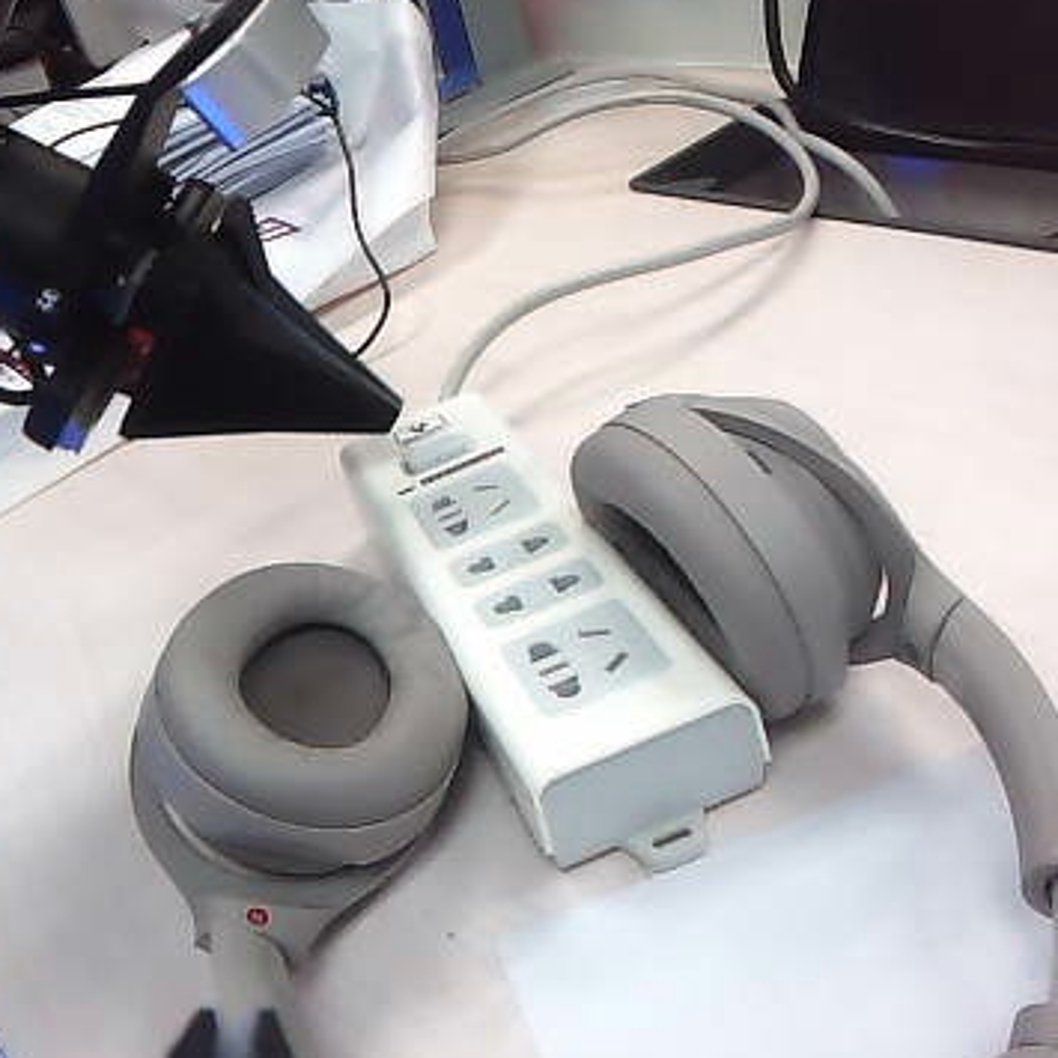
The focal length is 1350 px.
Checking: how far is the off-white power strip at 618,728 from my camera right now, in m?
Its depth is about 0.312 m.

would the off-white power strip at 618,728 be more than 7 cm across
no

